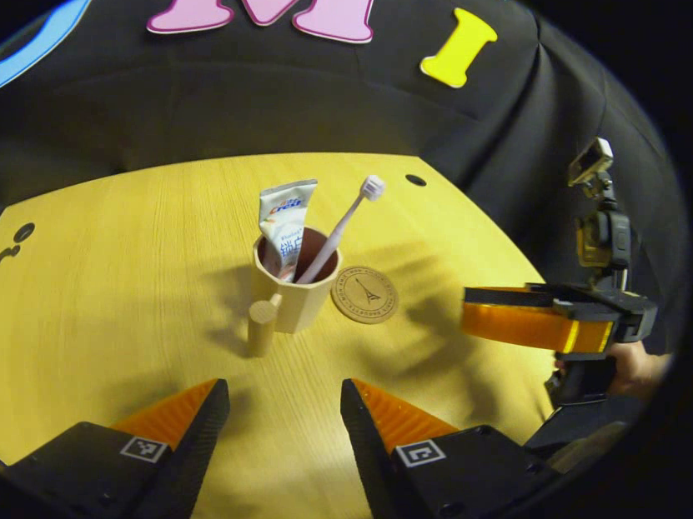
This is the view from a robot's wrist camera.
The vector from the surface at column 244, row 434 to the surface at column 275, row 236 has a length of 209 mm.
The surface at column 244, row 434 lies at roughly 184 mm from the camera.
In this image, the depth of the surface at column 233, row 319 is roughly 265 mm.
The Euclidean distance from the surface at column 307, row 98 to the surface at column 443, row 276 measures 418 mm.
